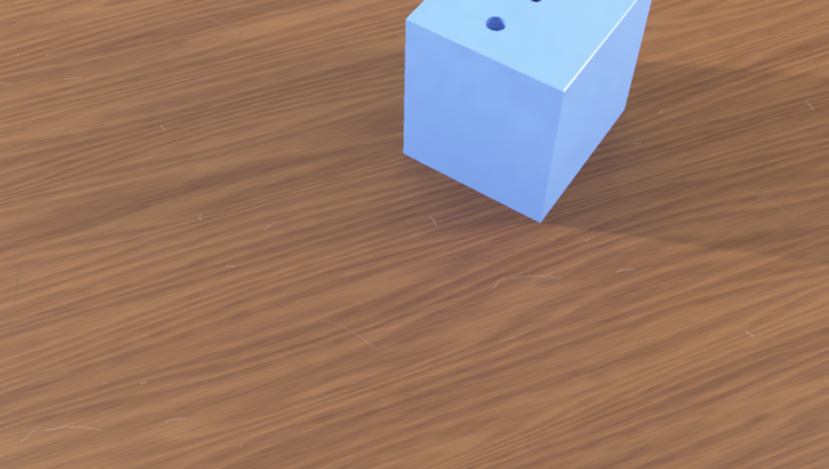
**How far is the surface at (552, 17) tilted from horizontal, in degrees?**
0

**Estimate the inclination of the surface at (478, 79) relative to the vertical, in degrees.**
0

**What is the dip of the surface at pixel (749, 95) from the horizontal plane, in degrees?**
0

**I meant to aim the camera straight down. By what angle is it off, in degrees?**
37

